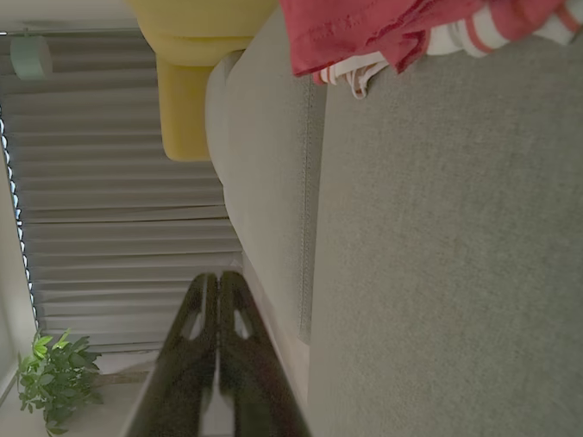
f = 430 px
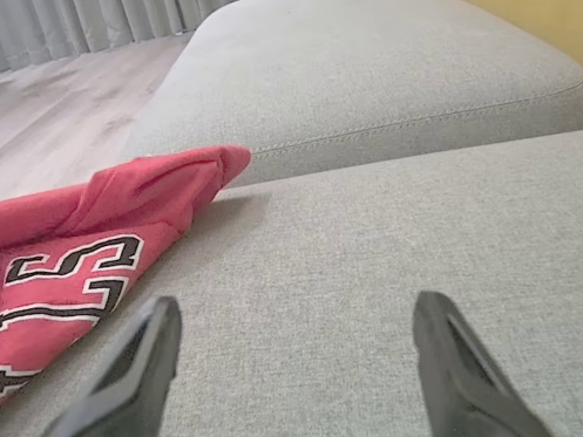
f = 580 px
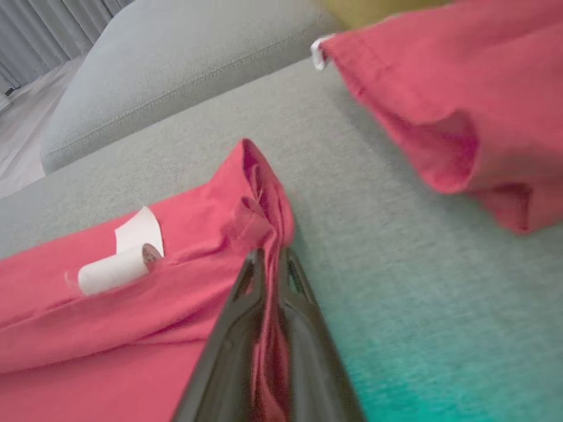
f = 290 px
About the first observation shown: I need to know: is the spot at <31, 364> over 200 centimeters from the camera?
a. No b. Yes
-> b.
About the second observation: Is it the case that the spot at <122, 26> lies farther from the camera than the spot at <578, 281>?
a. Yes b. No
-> a.
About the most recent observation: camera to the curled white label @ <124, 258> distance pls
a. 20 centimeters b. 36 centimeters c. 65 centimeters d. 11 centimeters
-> d.
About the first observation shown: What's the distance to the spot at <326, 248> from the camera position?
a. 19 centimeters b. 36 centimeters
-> b.
